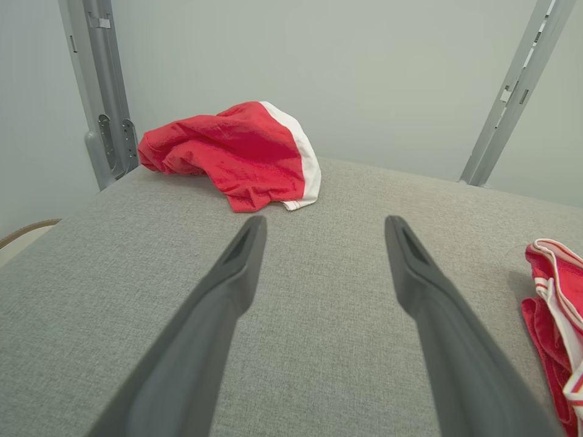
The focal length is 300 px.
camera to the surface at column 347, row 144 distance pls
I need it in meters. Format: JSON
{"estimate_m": 0.802}
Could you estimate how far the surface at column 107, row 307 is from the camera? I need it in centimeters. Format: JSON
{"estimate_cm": 24.4}
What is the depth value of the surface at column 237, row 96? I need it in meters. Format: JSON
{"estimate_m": 0.780}
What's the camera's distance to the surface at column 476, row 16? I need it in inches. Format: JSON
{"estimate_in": 23.0}
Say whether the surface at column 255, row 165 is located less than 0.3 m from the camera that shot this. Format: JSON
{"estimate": false}
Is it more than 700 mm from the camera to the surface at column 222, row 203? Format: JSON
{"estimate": false}
